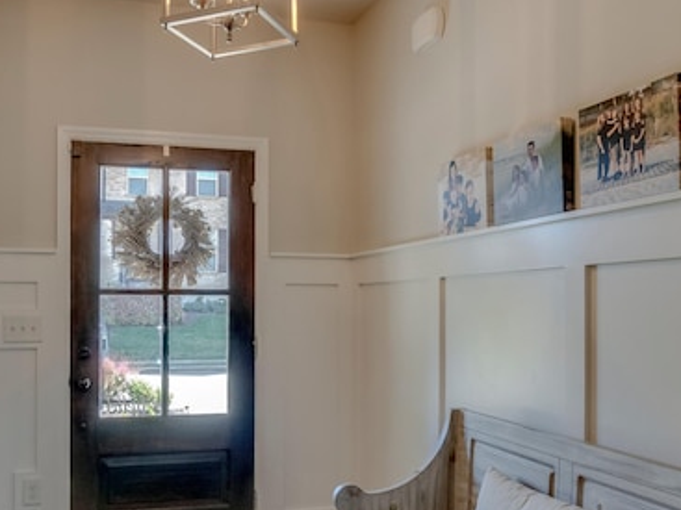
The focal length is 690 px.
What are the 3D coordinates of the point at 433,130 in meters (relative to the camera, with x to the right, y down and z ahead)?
(0.39, -0.53, 3.08)

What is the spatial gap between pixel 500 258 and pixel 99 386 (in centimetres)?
202

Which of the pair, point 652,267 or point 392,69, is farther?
point 392,69

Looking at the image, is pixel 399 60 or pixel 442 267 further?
pixel 399 60

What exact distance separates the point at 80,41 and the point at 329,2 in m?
1.27

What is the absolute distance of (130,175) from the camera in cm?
345

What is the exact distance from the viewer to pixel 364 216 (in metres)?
3.75

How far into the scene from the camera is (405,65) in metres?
3.36

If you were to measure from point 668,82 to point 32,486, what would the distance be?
3039 millimetres

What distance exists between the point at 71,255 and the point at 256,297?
0.96m

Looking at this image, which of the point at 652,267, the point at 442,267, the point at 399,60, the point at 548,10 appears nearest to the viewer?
the point at 652,267

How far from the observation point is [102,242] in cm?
336

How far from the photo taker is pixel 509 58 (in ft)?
8.52

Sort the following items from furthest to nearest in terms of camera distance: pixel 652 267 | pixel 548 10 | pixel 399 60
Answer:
pixel 399 60 → pixel 548 10 → pixel 652 267

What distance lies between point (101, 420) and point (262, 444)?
2.76ft

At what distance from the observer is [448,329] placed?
286 cm

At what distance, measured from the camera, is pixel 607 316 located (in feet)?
6.67

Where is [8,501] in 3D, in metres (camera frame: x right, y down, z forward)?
(-1.59, 1.18, 3.10)

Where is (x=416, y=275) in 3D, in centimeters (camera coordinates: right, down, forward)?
(33, 10, 311)

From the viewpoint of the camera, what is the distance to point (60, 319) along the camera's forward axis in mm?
3249

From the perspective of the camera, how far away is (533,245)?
7.67 feet

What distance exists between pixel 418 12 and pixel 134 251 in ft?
5.70

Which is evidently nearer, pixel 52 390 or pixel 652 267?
pixel 652 267
